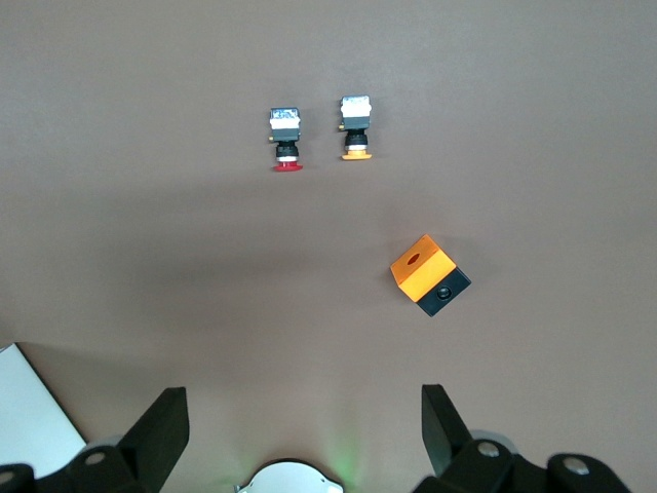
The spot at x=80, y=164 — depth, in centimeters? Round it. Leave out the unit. 53
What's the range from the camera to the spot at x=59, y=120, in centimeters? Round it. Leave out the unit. 52
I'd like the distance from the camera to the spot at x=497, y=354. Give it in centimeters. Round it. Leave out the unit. 63
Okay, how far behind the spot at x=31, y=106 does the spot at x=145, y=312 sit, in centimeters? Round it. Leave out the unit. 9
